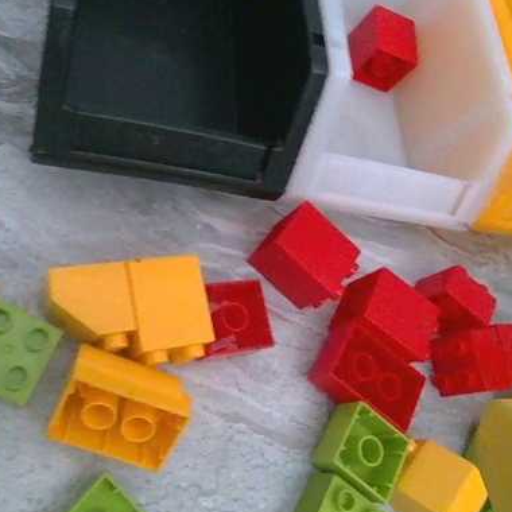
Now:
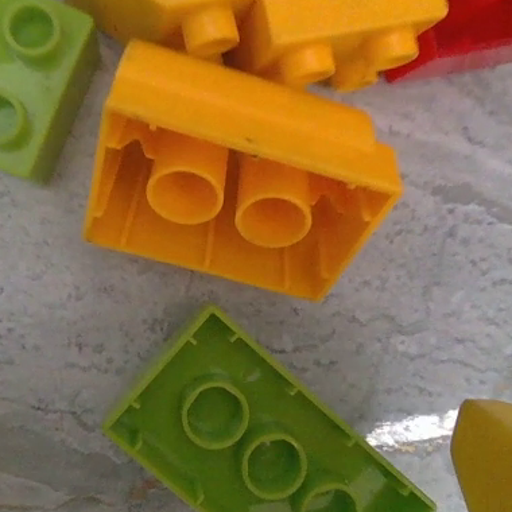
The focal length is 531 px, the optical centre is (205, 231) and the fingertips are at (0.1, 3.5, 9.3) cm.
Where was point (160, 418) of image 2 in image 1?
out of view
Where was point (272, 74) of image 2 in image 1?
[141, 360]
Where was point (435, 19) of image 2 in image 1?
[210, 342]
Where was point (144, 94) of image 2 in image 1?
[88, 372]
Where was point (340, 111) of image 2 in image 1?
[168, 378]
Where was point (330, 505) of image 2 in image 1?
out of view
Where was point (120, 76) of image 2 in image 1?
[78, 363]
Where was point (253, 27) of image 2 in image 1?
[134, 341]
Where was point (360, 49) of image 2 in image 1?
[179, 351]
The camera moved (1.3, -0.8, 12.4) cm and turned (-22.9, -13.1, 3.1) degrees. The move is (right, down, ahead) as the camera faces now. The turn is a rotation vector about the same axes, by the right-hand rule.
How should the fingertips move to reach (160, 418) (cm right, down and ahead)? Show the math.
In image 1: out of view, so can't triangulate
Estimated depth: about 10.7 cm
Right of the camera = (x - centre x) * depth / focal length = (160 - 205) * 10.7 / 531 = -0.9 cm
Down from the camera = (y - centre y) * depth / focal length = (418 - 231) * 10.7 / 531 = 3.8 cm
Offset = (right, down, depth) - fingertips = (-0.9, 3.8, 10.7) - (0.1, 3.5, 9.3) = (-1.0, 0.3, 1.4) cm
Between the fingers? maybe
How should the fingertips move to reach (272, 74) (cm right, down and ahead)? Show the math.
In image 1: (141, 360)
Lens distortion: small
Corrected for the turn = (141, 360) rotated by (22.9, 13.1, -3.1) degrees = (266, 144)
Parallax in y = 144 - 74 = 70 px
Pixels from centre = 144 - 231 = -87 px
Depth = (focal length * move down - pixels from centre * move ahead) / parallax = (531 * (-0.8) - (-87) * 12.4) / 70 = (-424.8 - (-1078.8)) / 70 = 654 / 70 = 9.3 cm
Right of the camera = (x - centre x) * depth / focal length = (272 - 205) * 9.3 / 531 = 1.2 cm
Down from the camera = (y - centre y) * depth / focal length = (74 - 231) * 9.3 / 531 = -2.7 cm
Offset = (right, down, depth) - fingertips = (1.2, -2.7, 9.3) - (0.1, 3.5, 9.3) = (1.1, -6.2, 0.0) cm
Between the fingers? no
